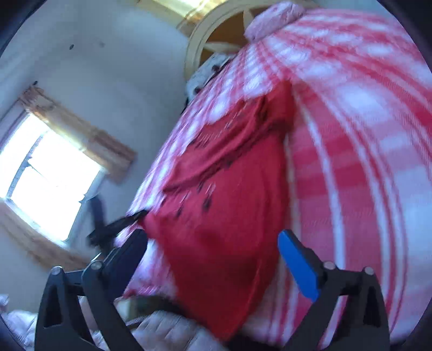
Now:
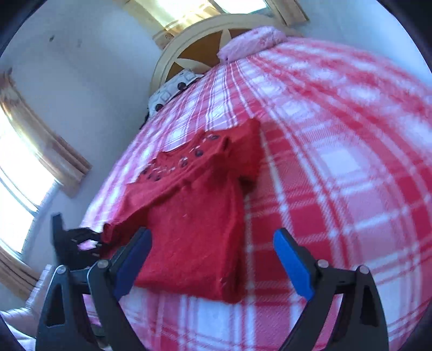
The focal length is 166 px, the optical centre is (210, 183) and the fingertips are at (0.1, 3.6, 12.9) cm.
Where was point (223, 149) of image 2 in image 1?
[261, 107]
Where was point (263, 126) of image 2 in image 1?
[295, 86]
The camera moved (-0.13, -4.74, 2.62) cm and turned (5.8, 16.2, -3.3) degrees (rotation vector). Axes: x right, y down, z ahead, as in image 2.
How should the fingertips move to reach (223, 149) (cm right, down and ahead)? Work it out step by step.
Match in image 1: (261, 107)
Lens distortion: too large to triangulate
Depth by eye ≈ 23.7 cm
Right of the camera = (x − centre x) × depth ÷ focal length = (223 − 210) × 23.7 ÷ 166 = 1.9 cm
Down from the camera = (y − centre y) × depth ÷ focal length = (149 − 183) × 23.7 ÷ 166 = -4.9 cm
From the fingertips = (right, down, depth) − fingertips = (1.9, -4.9, 23.7) − (0.1, 3.6, 12.9) = (1.8, -8.5, 10.8) cm
If I closed now, would that point be between the fingertips? no
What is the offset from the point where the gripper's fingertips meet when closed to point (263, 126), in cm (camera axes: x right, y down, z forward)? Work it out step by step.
Match in image 1: (295, 86)
Lens distortion: too large to triangulate
Depth by eye ≈ 26.4 cm
Right of the camera ≈ 9.2 cm
Down from the camera ≈ -9.8 cm
From the fingertips = (right, down, depth) − fingertips = (9.2, -9.8, 26.4) − (0.1, 3.6, 12.9) = (9.1, -13.4, 13.5) cm
If I closed now, would that point be between the fingertips? no
